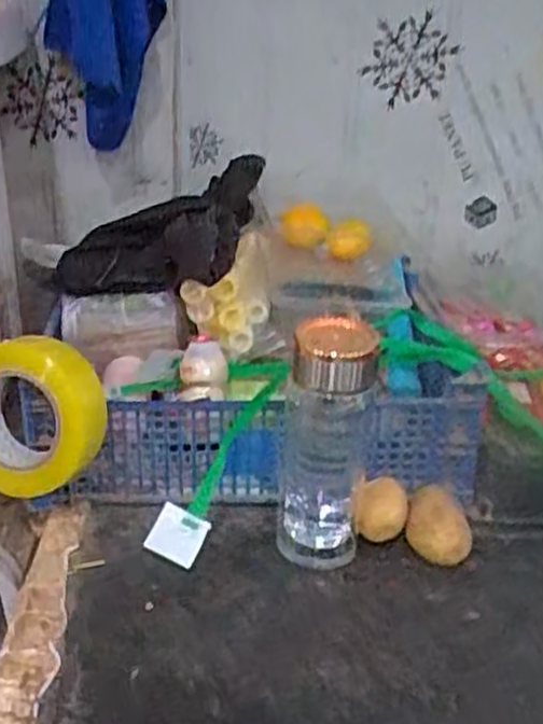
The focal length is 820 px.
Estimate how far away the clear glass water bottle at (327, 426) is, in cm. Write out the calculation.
Endpoints: (340, 313), (308, 567)
Real size ≈ 19.9 cm
Size in the image = √((340 − 308)² + (567 − 313)²) = 256 px
Depth = focal length × real size ÷ size in the image = 820 × 19.9 ÷ 256 = 63.7 cm
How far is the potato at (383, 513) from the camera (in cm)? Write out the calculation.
Endpoints: (380, 476), (380, 543)
Real size ≈ 5.6 cm
Size in the image = 543 − 476 = 67 px
Depth = focal length × real size ÷ size in the image = 820 × 5.6 ÷ 67 = 68.5 cm
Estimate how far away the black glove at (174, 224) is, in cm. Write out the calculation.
Endpoints: (51, 279), (262, 173)
Real size ≈ 22.5 cm
Size in the image = √((262 − 51)² + (279 − 173)²) = 236 px
Depth = focal length × real size ÷ size in the image = 820 × 22.5 ÷ 236 = 78.2 cm
